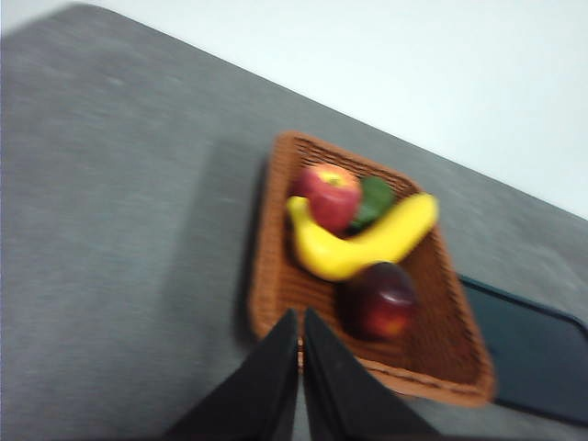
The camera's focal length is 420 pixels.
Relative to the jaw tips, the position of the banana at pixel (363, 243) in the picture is higher.
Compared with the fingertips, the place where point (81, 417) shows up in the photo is lower.
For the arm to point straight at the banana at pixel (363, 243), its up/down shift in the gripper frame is 8.5cm down.
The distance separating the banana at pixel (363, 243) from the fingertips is 27.5cm.
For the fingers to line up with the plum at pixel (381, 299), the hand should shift 6.3cm to the right.
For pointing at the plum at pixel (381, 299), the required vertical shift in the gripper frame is down.
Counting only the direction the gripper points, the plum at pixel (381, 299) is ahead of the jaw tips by 18.2cm.
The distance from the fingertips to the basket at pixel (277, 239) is 20.4cm.
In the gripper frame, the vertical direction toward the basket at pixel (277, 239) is down.
